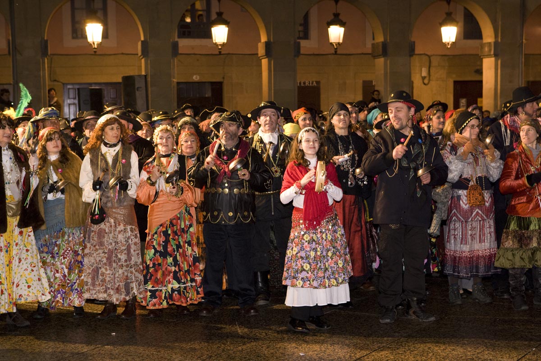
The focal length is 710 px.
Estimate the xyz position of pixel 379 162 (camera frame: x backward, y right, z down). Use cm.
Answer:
(-685, 105, -17)

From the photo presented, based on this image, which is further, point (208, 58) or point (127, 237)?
point (208, 58)

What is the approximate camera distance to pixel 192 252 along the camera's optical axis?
7.45m

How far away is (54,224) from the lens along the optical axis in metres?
7.50

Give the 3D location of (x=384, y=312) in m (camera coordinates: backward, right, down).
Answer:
(-6.95, 1.12, 1.29)

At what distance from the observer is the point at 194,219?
7.54 metres

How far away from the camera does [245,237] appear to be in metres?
7.43

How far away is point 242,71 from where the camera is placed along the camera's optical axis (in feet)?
80.4

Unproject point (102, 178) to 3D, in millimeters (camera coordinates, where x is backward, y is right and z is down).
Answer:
(-7219, -1710, -21)

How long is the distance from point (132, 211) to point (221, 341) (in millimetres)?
1797

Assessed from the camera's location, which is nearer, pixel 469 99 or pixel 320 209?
pixel 320 209

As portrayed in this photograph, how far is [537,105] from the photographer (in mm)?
8703

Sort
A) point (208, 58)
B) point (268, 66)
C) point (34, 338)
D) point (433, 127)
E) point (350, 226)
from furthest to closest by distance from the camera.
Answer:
1. point (208, 58)
2. point (268, 66)
3. point (433, 127)
4. point (350, 226)
5. point (34, 338)

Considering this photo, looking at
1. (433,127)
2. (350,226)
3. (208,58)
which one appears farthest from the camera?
(208,58)

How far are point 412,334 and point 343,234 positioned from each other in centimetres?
111

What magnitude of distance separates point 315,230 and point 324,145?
84 cm

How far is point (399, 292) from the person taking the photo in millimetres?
6926

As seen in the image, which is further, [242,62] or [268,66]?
[242,62]

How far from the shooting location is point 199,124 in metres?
10.2

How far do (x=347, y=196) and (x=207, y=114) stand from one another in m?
3.39

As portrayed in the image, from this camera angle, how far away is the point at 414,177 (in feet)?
22.9

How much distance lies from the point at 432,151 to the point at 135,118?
358cm

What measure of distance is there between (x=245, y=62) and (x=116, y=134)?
17613 millimetres
